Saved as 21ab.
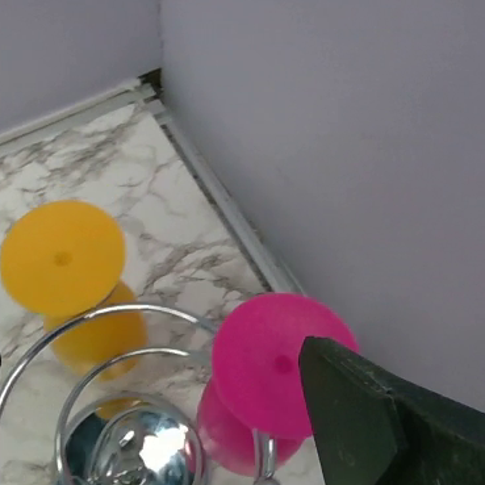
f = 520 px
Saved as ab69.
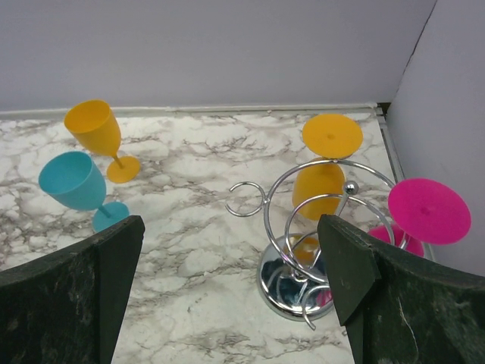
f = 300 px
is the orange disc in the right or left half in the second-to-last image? left
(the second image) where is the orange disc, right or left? right
